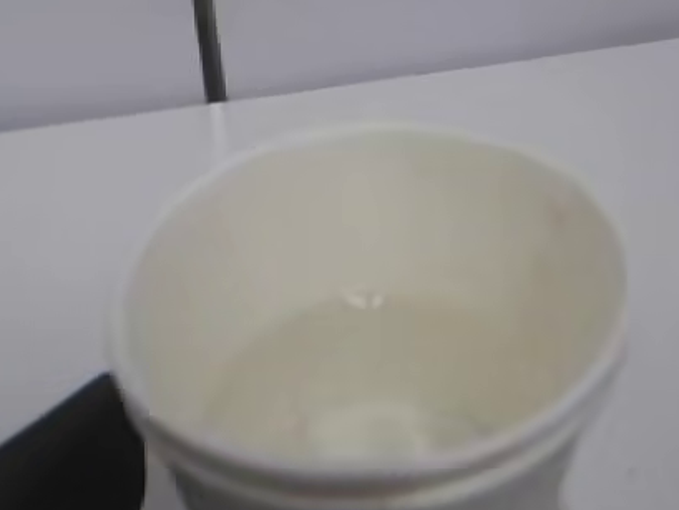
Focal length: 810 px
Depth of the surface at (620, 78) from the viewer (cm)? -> 33.6 centimeters
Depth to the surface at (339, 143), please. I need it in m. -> 0.136 meters
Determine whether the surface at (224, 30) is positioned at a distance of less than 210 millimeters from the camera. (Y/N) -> N
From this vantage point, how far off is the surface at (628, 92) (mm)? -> 325 millimeters
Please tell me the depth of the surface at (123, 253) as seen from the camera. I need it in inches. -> 9.8 inches
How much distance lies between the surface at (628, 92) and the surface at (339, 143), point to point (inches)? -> 9.0 inches
